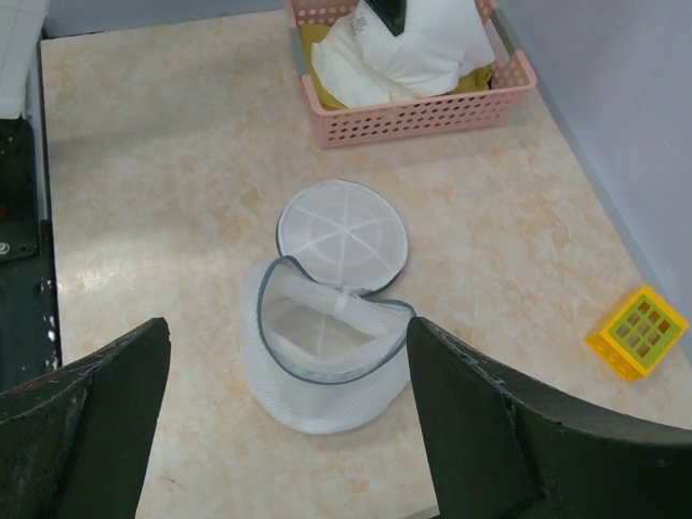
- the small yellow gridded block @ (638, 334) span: 102 mm
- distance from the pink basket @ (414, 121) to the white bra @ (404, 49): 98 mm
